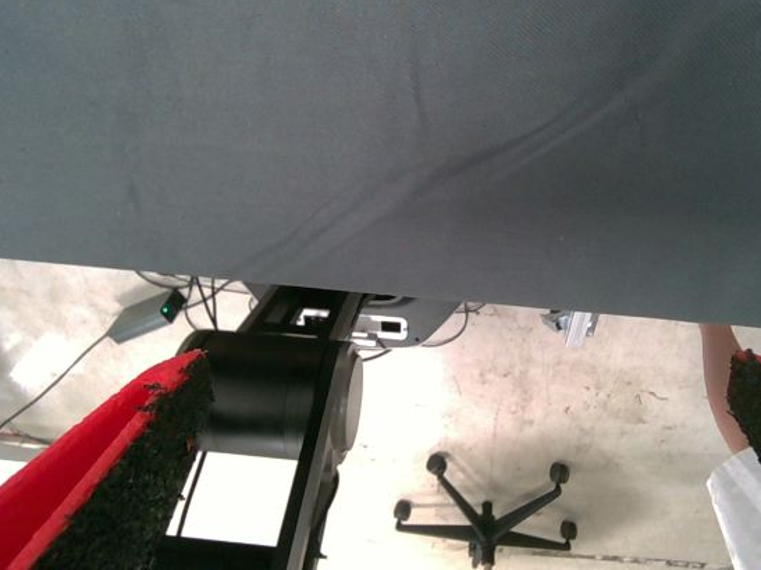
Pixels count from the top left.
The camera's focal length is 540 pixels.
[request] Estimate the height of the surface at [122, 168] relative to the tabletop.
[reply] about 0.0 cm
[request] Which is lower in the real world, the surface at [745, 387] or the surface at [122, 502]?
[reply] the surface at [745, 387]
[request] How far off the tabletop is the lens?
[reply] about 18.3 cm
